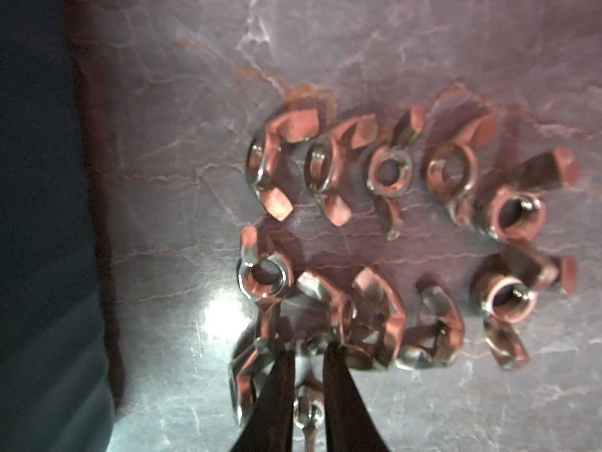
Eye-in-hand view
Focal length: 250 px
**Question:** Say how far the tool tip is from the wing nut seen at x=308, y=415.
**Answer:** 0.026 m

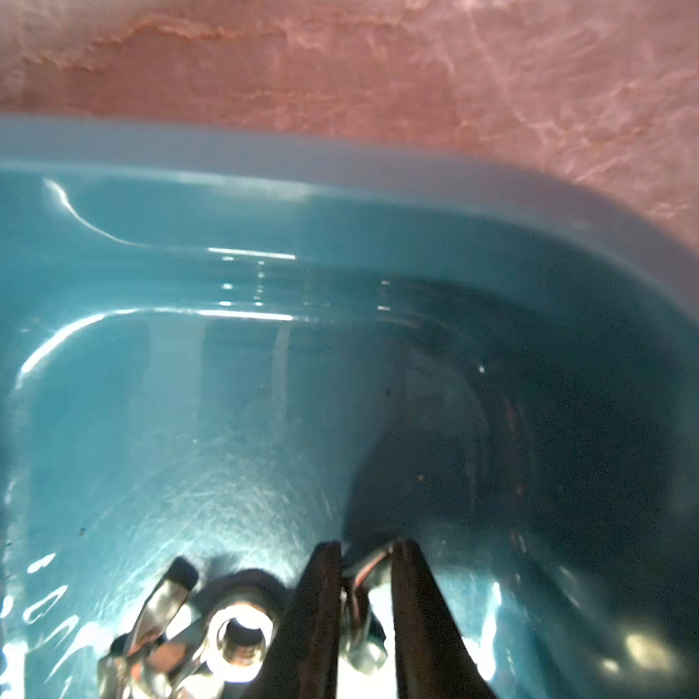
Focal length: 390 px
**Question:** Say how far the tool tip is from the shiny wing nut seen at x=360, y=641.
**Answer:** 0.021 m

